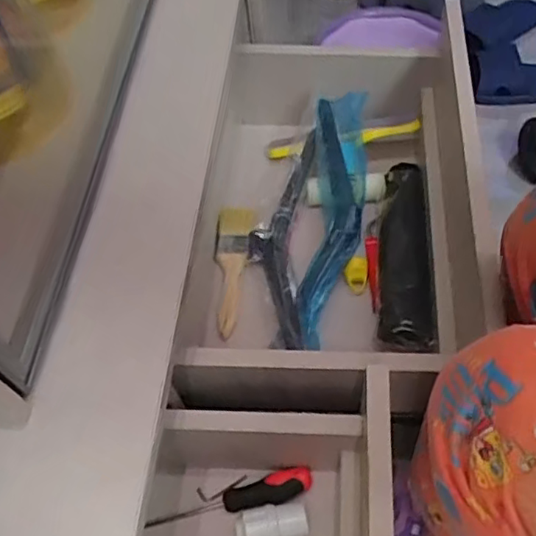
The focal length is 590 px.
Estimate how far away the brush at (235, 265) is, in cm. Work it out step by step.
Edges: (250, 208), (222, 341)
Real span across the view ≈ 16.4 cm
Span in the image = √((250 - 222)² + (341 - 208)²) = 136 px
Depth = focal length · real span / span in the image = 590 · 16.4 / 136 = 71.1 cm
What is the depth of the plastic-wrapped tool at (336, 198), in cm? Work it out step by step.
Edges: (364, 96), (277, 321)
Real span across the view ≈ 29.0 cm
Span in the image = √((364 - 277)² + (321 - 96)²) = 241 px
Depth = focal length · real span / span in the image = 590 · 29.0 / 241 = 71.0 cm
